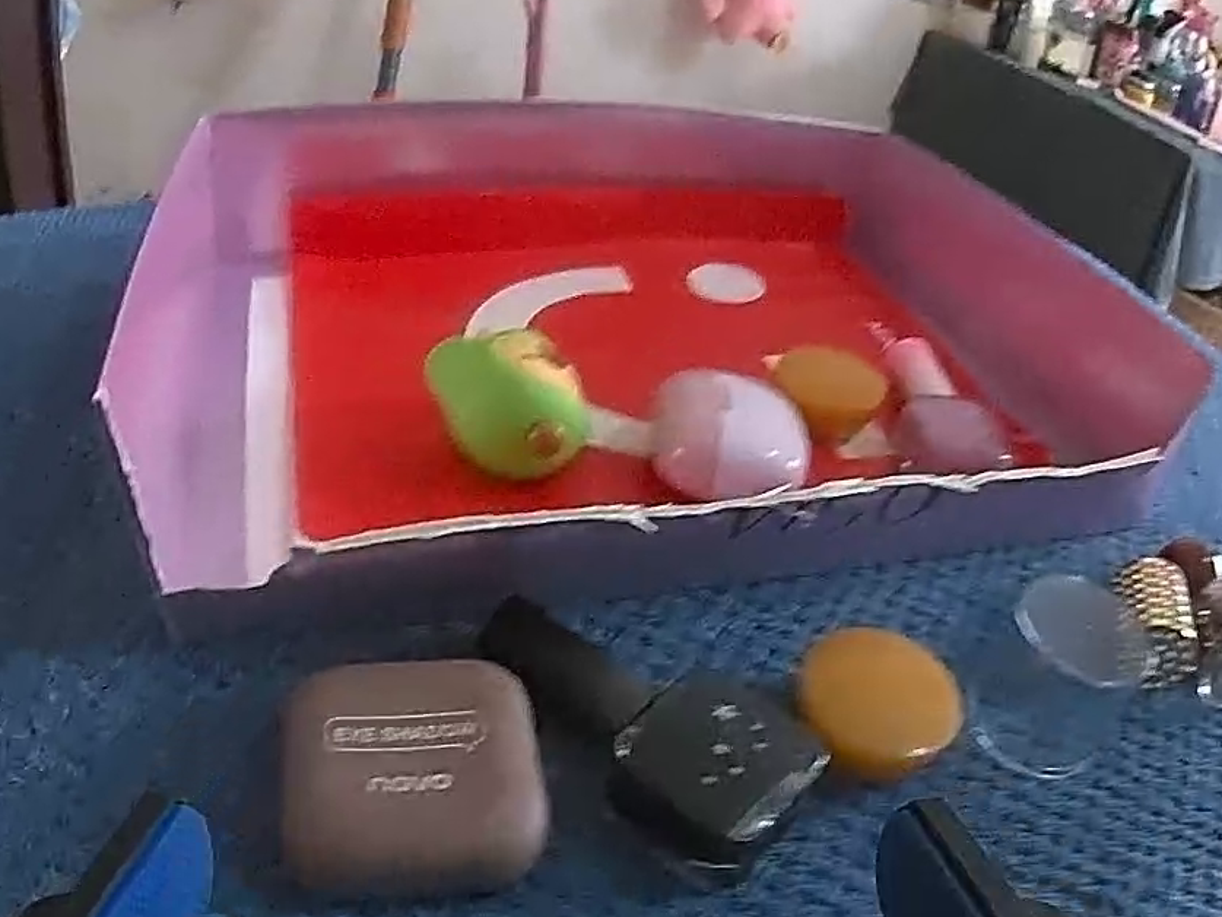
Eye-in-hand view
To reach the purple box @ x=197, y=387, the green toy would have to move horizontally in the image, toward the left.
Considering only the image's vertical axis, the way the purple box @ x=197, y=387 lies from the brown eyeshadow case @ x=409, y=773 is up.
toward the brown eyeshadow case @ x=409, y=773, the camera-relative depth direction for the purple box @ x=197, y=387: closer
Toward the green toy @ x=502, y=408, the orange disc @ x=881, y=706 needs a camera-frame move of 0.085 metres to the left, 0.073 metres up and 0.055 metres forward.
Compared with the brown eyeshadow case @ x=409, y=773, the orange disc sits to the right in the photo.
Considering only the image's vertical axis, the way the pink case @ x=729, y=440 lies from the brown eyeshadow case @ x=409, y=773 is up.
